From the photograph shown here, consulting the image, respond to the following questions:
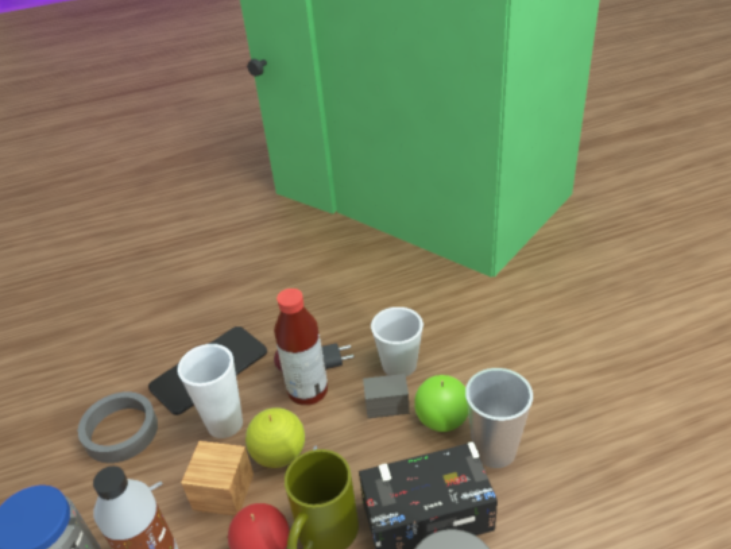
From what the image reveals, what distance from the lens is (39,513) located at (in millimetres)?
721

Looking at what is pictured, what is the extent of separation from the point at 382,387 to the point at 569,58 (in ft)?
1.771

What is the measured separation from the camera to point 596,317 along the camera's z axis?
102.0cm

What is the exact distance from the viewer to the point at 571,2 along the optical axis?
0.953 meters

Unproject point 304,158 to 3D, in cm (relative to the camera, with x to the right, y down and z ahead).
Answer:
(-10.4, -19.6, 120.9)

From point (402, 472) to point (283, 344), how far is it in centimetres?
21.1

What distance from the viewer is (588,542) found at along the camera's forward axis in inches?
30.26

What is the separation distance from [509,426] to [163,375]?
0.482 metres

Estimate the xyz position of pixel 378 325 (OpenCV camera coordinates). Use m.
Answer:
(0.017, 0.068, 0.950)

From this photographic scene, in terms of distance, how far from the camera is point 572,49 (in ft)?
3.330

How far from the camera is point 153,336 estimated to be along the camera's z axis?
3.473ft

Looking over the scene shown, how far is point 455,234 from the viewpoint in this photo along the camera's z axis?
109.8cm

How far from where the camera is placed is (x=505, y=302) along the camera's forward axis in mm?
1057

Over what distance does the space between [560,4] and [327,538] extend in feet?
2.356

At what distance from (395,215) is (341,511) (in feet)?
1.805

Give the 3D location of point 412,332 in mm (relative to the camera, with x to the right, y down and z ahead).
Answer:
(63, 78, 964)

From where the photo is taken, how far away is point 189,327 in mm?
1068

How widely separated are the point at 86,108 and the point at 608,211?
3.803 ft
